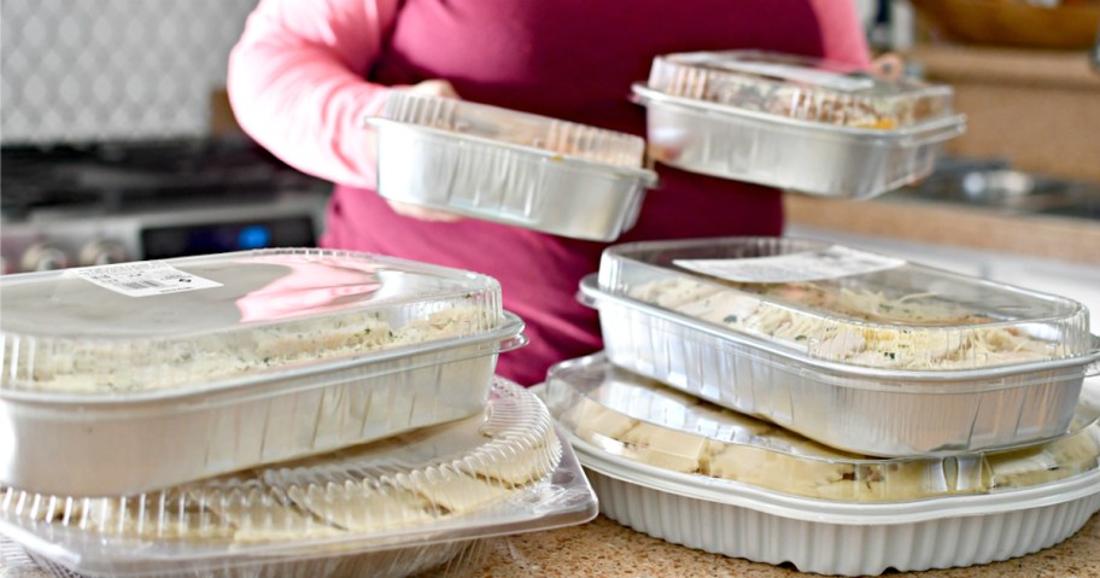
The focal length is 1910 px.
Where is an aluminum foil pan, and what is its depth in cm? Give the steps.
Pixel: (790, 146)
Edges: (648, 132), (935, 161)
Size in the image = √((935 - 648)² + (161 - 132)²) = 288 px
True size ≈ 17.8 cm
Distance = focal length × true size / size in the image = 1910 × 17.8 / 288 = 118.0 cm
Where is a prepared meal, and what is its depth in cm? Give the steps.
Pixel: (850, 303)
Edges: (604, 267), (1089, 339)
Size in the image = √((1089 - 604)² + (339 - 267)²) = 490 px
True size ≈ 26.9 cm
Distance = focal length × true size / size in the image = 1910 × 26.9 / 490 = 104.9 cm
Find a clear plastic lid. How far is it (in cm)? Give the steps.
Pixel: (800, 87)
Edges: (650, 70), (949, 109)
Size in the image = √((949 - 650)² + (109 - 70)²) = 302 px
True size ≈ 18.7 cm
Distance = focal length × true size / size in the image = 1910 × 18.7 / 302 = 118.3 cm
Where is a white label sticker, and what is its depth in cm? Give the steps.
Pixel: (794, 267)
Edges: (673, 262), (905, 262)
Size in the image = 905 - 673 = 232 px
True size ≈ 13.4 cm
Distance = focal length × true size / size in the image = 1910 × 13.4 / 232 = 110.3 cm
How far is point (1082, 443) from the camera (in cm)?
104.3
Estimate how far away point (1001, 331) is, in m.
1.005
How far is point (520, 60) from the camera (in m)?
1.224
